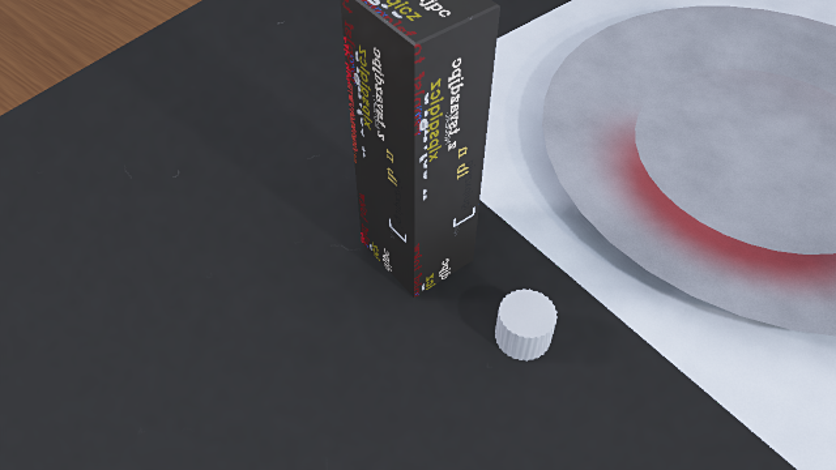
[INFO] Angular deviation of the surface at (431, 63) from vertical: 0°
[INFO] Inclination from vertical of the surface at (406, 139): 0°
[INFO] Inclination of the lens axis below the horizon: 51°
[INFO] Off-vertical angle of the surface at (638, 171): 73°
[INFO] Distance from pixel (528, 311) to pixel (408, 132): 4 in
